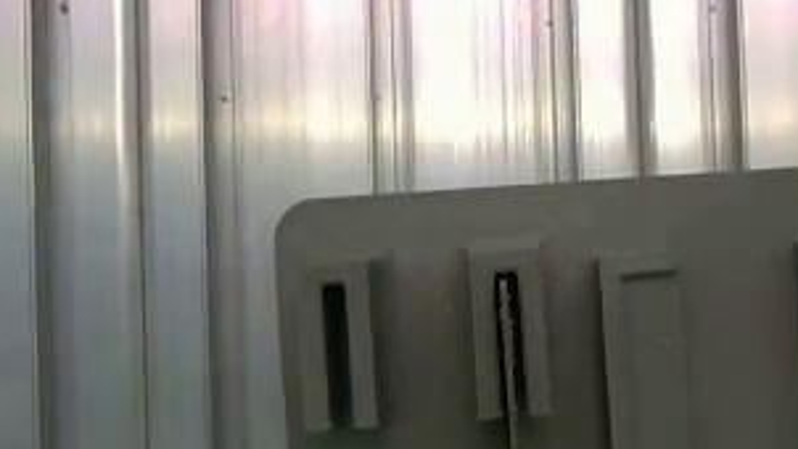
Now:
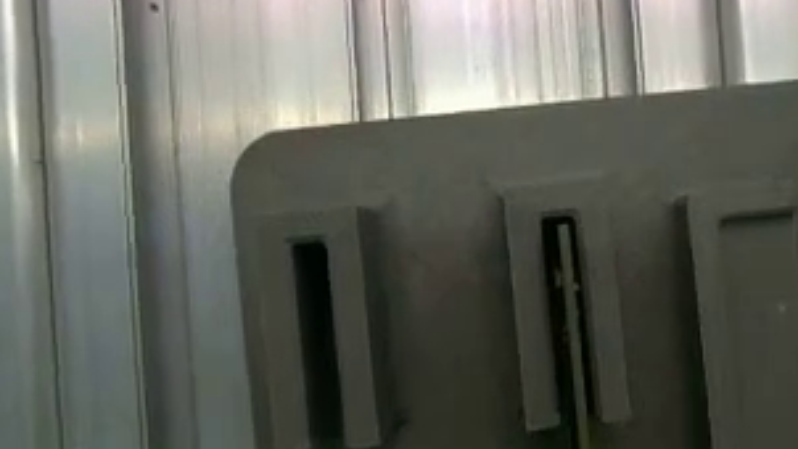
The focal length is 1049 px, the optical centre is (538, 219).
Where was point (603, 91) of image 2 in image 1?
[553, 172]
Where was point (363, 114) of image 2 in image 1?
[376, 185]
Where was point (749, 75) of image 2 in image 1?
[660, 165]
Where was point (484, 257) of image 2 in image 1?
[457, 294]
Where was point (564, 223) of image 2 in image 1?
[509, 277]
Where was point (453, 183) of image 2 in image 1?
[437, 240]
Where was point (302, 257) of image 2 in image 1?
[327, 294]
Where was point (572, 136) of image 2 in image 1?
[523, 209]
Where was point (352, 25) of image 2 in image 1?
[369, 120]
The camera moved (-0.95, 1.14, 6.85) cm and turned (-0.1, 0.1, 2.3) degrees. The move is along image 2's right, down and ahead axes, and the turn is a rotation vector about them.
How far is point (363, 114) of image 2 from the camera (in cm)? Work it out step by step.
Same point in image 1: (376, 185)
Lens distortion: small
With the camera's turn undone = (376, 185) rotated by (0.1, -0.1, -2.3) degrees = (373, 190)
Shift in y = 190 − 114 = 76 px
Pixels from centre = 190 − 219 = -29 px
Depth = (focal length × move down − pixels from centre × move ahead) ÷ shift = (1049 × 1.14 − (-29) × 6.85) ÷ 76 = (1195.86 − (-198.65)) ÷ 76 = 1394.51 ÷ 76 = 18.3 cm
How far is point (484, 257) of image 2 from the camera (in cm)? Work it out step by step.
Same point in image 1: (457, 294)
Lens distortion: small
With the camera's turn undone = (457, 294) rotated by (0.1, -0.1, -2.3) degrees = (458, 295)
Shift in y = 295 − 257 = 38 px
Pixels from centre = 295 − 219 = 76 px
Depth = (focal length × move down − pixels from centre × move ahead) ÷ shift = (1049 × 1.14 − 76 × 6.85) ÷ 38 = (1195.86 − 520.6) ÷ 38 = 675.26 ÷ 38 = 17.8 cm
